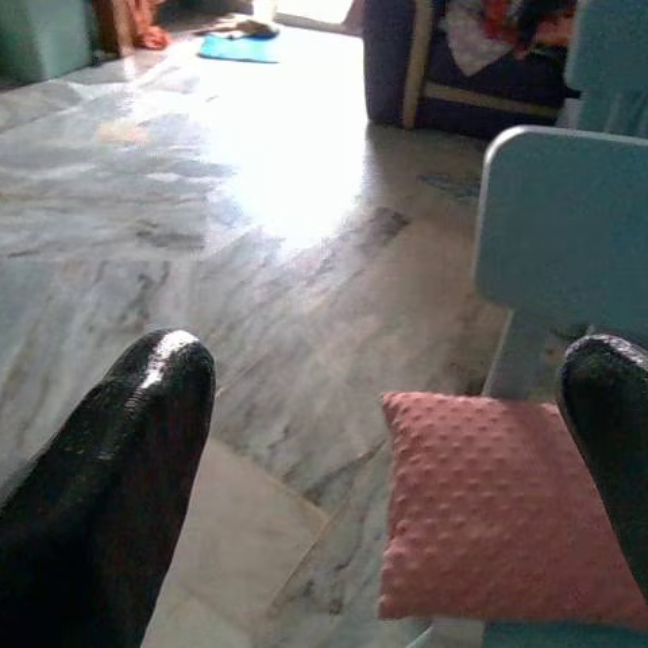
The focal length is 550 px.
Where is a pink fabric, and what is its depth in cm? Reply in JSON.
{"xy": [502, 536], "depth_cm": 53.6}
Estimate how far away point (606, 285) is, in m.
0.586
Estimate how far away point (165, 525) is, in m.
0.082
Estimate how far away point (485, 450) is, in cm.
59.8
